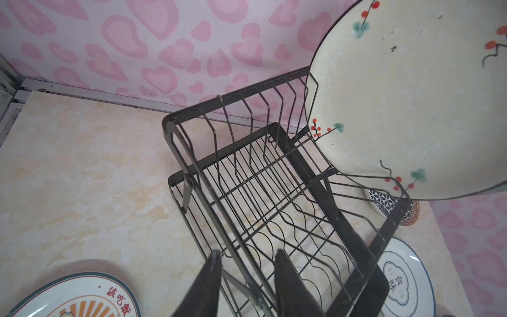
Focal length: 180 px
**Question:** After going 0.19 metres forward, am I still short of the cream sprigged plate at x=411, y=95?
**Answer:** No.

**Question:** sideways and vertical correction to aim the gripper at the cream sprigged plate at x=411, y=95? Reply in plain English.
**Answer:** Lining up the fingers on the cream sprigged plate at x=411, y=95 means moving them 0.160 metres to the right and 0.061 metres up.

